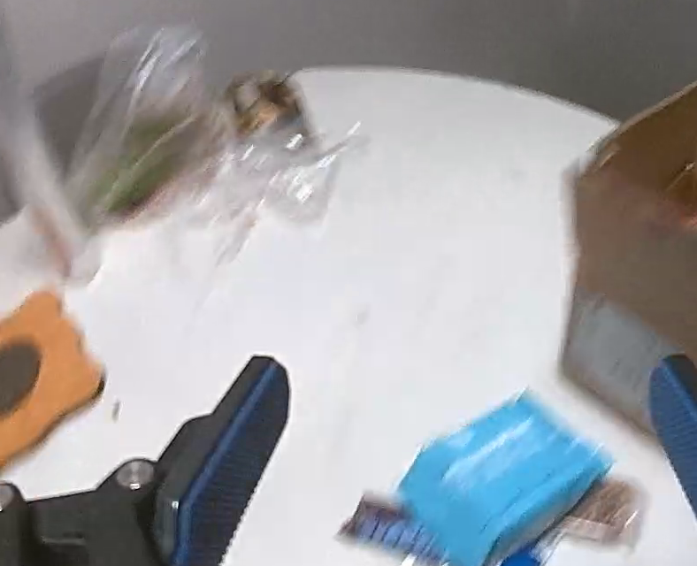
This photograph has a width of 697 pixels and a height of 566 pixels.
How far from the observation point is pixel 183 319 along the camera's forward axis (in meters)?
0.469

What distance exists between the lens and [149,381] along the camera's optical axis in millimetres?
423

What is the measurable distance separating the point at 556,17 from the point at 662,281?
2000mm

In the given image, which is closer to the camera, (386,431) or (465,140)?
(386,431)

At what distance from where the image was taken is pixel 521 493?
0.803ft

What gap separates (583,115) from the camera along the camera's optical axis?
60.4 centimetres

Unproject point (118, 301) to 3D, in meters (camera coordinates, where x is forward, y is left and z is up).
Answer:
(0.501, 0.228, -0.023)

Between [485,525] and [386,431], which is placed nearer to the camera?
[485,525]

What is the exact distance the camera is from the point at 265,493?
33.8 cm

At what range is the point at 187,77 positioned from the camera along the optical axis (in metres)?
0.514

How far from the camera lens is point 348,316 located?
439mm

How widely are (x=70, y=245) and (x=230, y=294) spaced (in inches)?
7.58

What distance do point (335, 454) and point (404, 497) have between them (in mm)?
79

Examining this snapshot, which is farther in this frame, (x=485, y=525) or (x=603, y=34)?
(x=603, y=34)

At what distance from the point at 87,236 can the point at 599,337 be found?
495mm

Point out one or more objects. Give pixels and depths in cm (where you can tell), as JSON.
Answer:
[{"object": "bright blue snack packet", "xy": [506, 473], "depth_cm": 25.5}, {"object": "orange coaster", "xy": [18, 387], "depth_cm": 42.7}, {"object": "tall clear bottle", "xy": [4, 113]}, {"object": "white table", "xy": [340, 290], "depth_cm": 46.1}]

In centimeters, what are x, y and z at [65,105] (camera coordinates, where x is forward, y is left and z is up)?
(89.5, 55.6, 30.7)

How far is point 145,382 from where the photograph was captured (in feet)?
1.387
